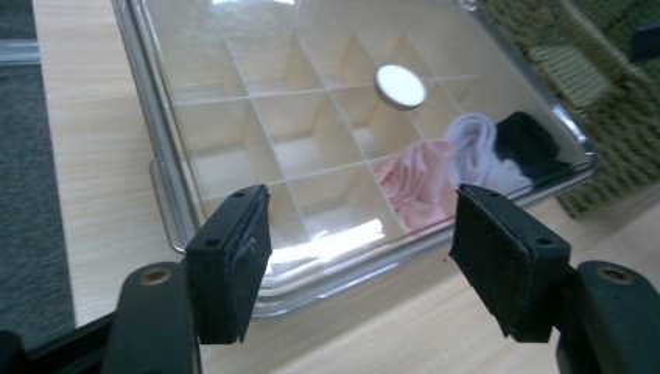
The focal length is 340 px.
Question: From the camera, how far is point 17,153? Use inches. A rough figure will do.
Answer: 31 inches

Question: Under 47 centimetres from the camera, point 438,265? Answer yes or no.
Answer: yes

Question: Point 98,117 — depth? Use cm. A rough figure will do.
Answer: 23 centimetres

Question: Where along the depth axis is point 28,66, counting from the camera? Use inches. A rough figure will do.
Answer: 36 inches

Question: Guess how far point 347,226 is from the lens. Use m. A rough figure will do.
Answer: 0.24 metres

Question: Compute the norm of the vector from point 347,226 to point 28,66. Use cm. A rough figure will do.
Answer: 111 centimetres

